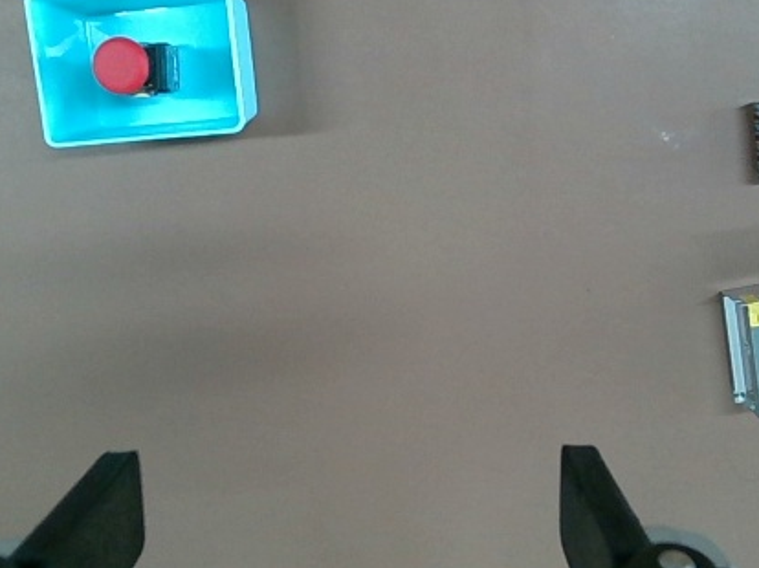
find the forward offset of the red button from the fingertips along the gripper's axis
[a] 32.6 centimeters
[b] 65.1 centimeters
[c] 23.1 centimeters
[d] 46.1 centimeters
Answer: a
left or right for the red button
[a] right
[b] left
Answer: b
